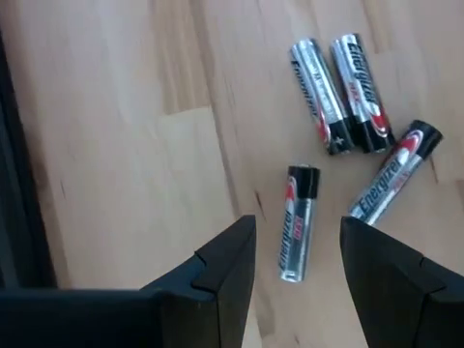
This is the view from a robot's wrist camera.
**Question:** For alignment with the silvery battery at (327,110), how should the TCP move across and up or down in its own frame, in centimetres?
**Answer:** Right by 1.2 centimetres; up by 3.7 centimetres

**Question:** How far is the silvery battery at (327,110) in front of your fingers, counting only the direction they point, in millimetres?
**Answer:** 35 millimetres

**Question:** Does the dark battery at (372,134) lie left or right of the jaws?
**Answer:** Right

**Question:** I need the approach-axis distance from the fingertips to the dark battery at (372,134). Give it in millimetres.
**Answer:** 30 millimetres

